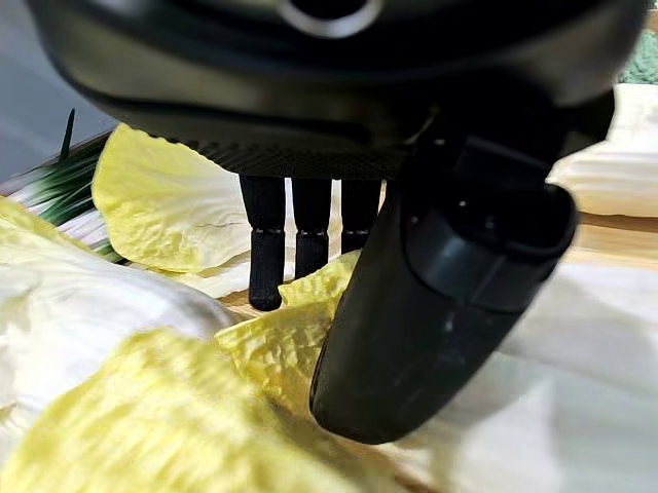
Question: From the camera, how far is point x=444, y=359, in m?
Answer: 0.06m

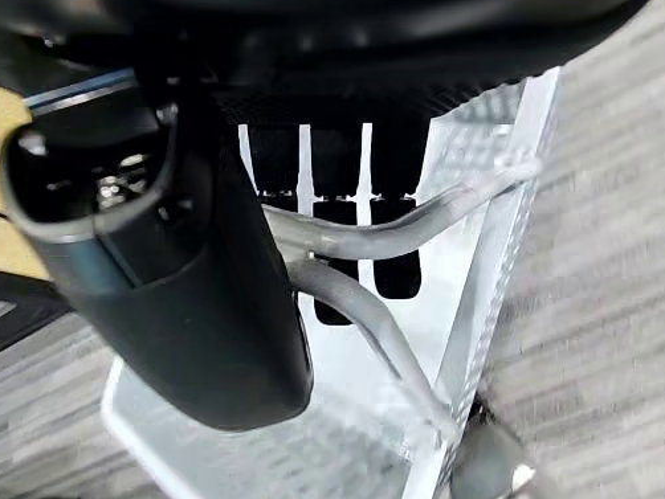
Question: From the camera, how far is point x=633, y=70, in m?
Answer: 0.63m

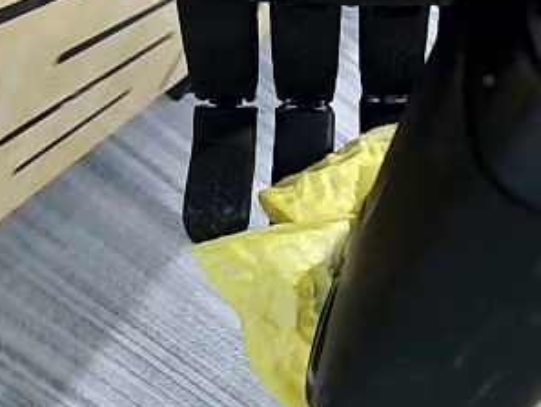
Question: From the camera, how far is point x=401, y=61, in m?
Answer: 0.14m

